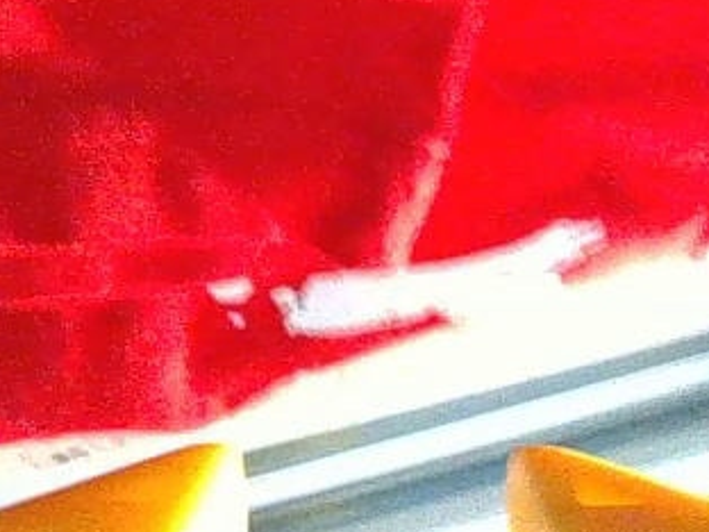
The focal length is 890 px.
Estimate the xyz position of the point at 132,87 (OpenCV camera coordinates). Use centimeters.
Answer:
(-3.1, -2.5, 12.1)

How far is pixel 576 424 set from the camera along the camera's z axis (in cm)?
18.9

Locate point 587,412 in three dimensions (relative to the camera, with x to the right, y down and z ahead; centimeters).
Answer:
(4.9, 3.0, 18.8)

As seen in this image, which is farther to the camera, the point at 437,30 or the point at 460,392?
the point at 460,392

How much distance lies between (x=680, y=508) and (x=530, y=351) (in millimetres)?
100

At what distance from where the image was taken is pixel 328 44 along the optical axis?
0.405ft

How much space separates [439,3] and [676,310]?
3.66 inches

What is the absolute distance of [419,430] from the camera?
0.179 m

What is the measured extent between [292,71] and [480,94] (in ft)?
0.102

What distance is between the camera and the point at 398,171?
5.24 inches

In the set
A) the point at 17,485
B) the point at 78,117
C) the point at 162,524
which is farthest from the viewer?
the point at 17,485

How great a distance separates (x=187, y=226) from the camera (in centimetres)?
12.7

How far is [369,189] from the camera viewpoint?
134mm

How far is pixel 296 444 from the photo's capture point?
17.2 centimetres

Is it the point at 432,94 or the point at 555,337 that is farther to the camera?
the point at 555,337

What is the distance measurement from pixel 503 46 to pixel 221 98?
1.72 inches

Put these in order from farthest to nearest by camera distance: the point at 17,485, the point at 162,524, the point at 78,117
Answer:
the point at 17,485 > the point at 78,117 > the point at 162,524

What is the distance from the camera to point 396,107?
12.9 centimetres

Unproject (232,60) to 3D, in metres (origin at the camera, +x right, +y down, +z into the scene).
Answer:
(-0.017, -0.029, 0.122)

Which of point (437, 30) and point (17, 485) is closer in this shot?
point (437, 30)

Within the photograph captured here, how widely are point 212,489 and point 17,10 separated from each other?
0.227 feet

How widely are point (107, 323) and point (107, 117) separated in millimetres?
32

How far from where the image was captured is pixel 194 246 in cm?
12.9
